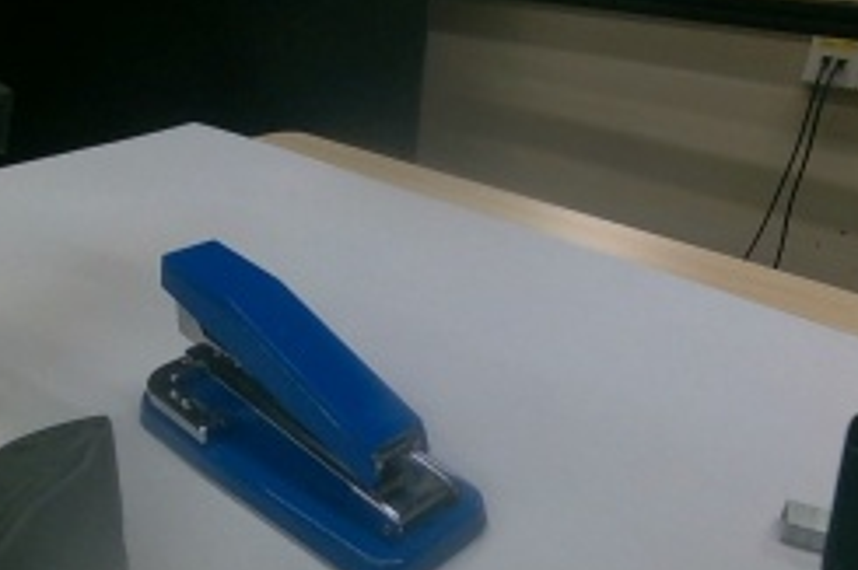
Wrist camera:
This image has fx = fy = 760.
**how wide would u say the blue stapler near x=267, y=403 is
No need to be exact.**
about 6 cm

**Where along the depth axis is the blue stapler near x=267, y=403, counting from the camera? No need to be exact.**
about 25 cm

